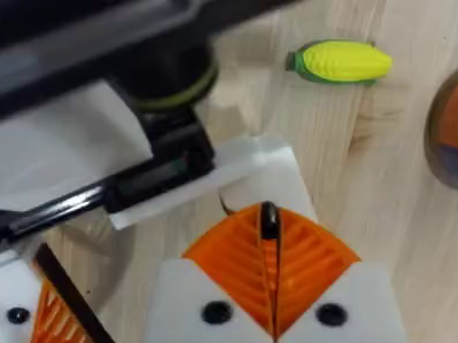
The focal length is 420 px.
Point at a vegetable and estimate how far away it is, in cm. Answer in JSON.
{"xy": [342, 61], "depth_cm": 34.2}
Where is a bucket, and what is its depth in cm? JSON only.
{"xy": [455, 126], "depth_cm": 36.5}
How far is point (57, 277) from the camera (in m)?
0.214
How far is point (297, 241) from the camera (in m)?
0.175
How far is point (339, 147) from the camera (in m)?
0.401
